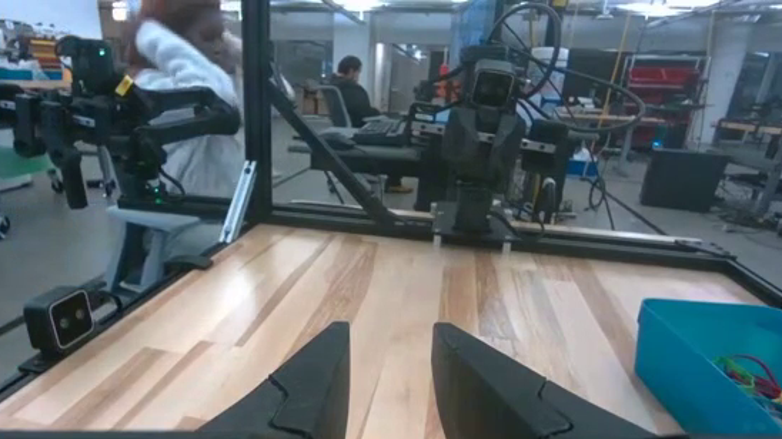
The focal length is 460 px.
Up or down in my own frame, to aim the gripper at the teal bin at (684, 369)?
down
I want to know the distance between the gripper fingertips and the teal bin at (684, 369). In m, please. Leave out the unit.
0.35
